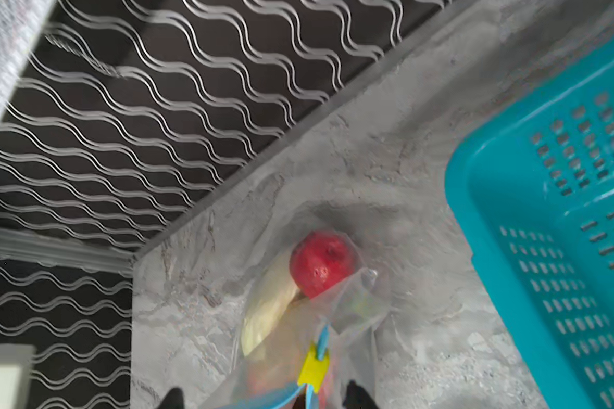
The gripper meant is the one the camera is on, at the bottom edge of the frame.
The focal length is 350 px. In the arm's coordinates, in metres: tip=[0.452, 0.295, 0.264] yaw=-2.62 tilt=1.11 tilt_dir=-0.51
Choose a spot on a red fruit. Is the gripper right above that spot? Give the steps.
Red fruit: pixel (322, 260)
Spot straight below the gripper: (505, 379)
Gap right in the picture ≈ -0.114 m
Gap up in the picture ≈ 0.096 m
Picture right, in the arm's axes = (cos(yaw), sin(yaw)) = (cos(-2.62), sin(-2.62)) = (-0.867, -0.498)
Picture up, in the arm's axes = (-sin(yaw), cos(yaw)) = (0.498, -0.867)
Move = gap right * picture right + gap up * picture up = -0.114 * (-0.867, -0.498) + 0.096 * (0.498, -0.867) = (0.147, -0.026) m
Target = tip + move = (0.452, 0.295) + (0.147, -0.026) = (0.599, 0.269) m
Length of the move = sqrt(0.147^2 + (-0.026)^2) = 0.149 m
Lined up (within 0.02 m)? 0.149 >= 0.02, so no
